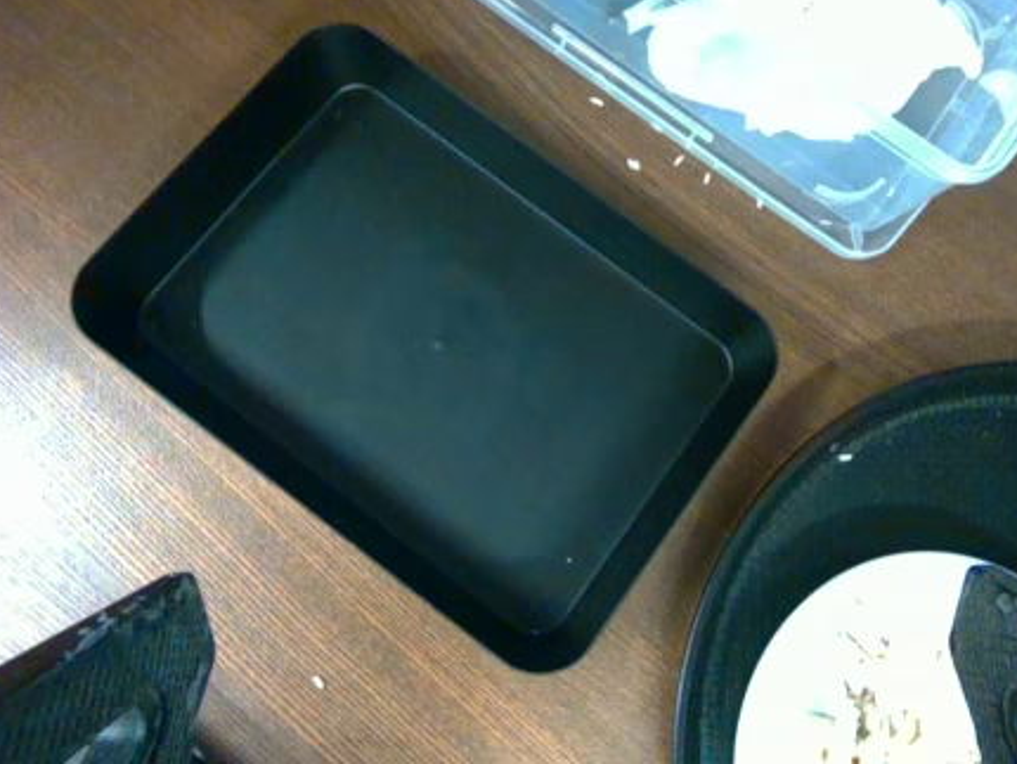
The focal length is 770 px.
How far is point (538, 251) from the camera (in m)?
0.39
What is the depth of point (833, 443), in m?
0.37
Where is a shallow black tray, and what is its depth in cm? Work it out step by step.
Location: (478, 372)
Edges: (191, 157), (672, 517)
Size in the image = sqrt((672 - 191)^2 + (517 - 157)^2) = 601 px
Real size: about 27.8 cm
Depth = focal length * real size / size in the image = 770 * 27.8 / 601 = 35.6 cm
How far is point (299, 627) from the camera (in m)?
0.34
